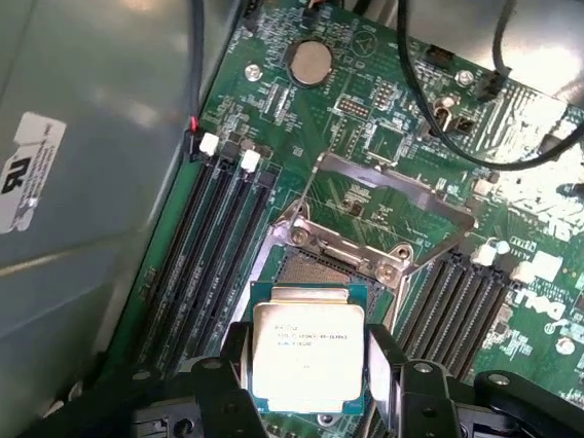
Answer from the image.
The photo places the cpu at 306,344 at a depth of 0.142 metres.
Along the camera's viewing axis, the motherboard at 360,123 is 0.201 metres out.
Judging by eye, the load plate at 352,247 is 0.195 metres from the camera.
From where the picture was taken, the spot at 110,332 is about 0.213 metres away.
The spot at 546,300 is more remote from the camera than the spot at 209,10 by 0.040 metres.
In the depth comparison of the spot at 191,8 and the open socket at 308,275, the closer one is the spot at 191,8.
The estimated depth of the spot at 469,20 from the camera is 0.209 metres.
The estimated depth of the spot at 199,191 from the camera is 0.199 metres.
